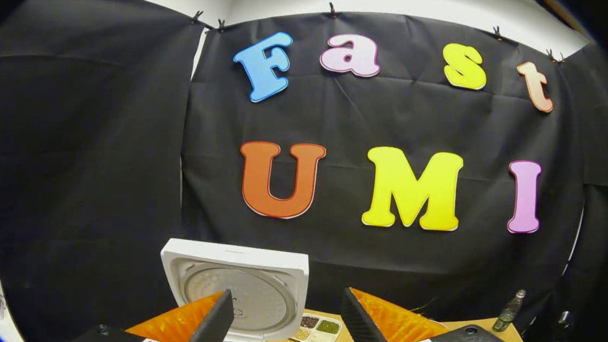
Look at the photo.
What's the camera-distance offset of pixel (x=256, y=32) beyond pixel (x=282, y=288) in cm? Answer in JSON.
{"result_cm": 52.3}
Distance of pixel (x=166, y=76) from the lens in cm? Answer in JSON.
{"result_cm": 73.9}
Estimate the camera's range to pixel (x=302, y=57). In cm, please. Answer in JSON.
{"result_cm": 78.4}
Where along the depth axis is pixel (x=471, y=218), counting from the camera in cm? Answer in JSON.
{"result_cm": 62.7}
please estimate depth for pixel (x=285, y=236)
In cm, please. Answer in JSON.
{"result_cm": 77.2}
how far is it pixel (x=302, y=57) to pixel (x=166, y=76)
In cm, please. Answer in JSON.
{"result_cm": 52.2}
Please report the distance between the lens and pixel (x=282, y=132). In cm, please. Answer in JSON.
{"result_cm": 79.6}
